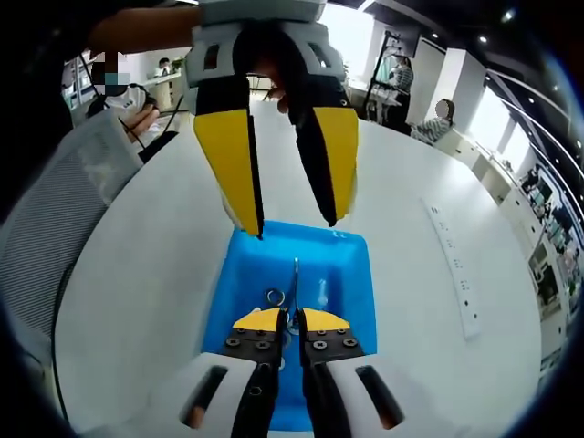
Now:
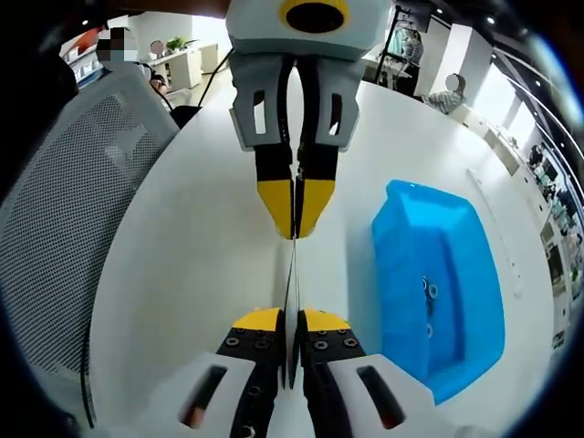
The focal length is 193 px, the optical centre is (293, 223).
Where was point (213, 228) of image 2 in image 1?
[139, 247]
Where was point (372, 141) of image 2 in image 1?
[294, 177]
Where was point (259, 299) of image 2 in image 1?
[150, 297]
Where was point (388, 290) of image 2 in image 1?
[230, 311]
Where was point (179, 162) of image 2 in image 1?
[134, 195]
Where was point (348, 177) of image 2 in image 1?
hidden
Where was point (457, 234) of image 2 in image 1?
[348, 271]
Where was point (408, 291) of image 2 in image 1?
[222, 312]
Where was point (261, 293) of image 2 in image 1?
[152, 293]
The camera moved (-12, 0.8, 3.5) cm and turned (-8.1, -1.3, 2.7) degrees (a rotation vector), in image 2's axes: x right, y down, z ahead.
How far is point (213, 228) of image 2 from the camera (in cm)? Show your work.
In image 1: (139, 247)
Lens distortion: too large to triangulate
Estimated depth ≈ 15.8 cm
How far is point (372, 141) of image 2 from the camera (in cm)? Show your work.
In image 1: (294, 177)
Lens distortion: too large to triangulate
Estimated depth ≈ 26.4 cm
